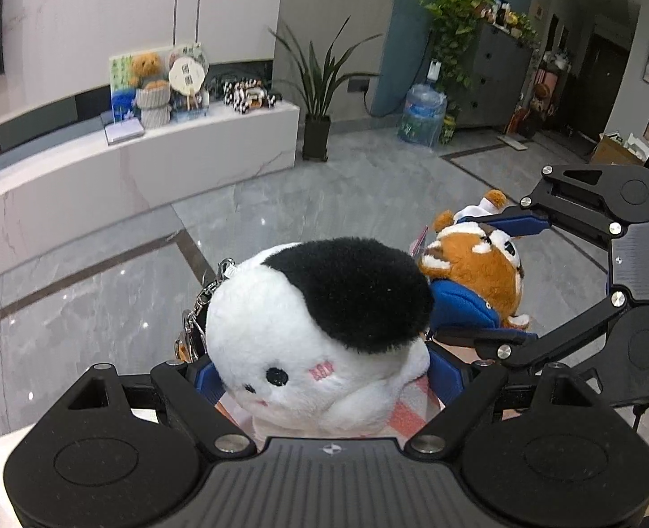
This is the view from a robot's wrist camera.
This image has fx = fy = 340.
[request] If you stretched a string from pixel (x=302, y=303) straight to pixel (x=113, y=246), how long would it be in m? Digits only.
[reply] 1.208
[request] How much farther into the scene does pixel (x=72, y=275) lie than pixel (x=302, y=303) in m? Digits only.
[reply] 0.814
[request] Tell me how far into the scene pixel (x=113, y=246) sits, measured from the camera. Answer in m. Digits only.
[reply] 1.031
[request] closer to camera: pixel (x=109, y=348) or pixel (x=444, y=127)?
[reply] pixel (x=109, y=348)
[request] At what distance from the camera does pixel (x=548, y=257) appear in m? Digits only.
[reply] 1.336
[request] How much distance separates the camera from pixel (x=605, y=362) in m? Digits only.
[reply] 0.100
